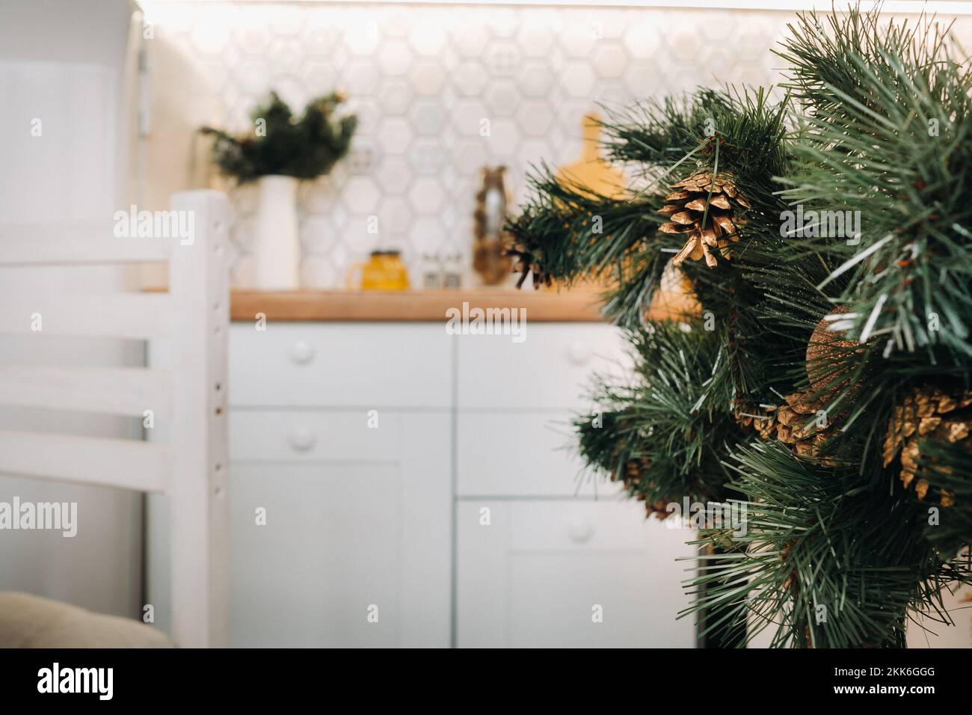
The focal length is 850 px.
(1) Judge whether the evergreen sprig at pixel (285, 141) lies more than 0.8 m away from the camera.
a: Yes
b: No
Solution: a
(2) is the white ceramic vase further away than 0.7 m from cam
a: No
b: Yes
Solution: b
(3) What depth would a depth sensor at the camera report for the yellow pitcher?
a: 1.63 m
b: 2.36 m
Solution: a
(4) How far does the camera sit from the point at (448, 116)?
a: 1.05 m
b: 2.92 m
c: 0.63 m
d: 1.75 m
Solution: d
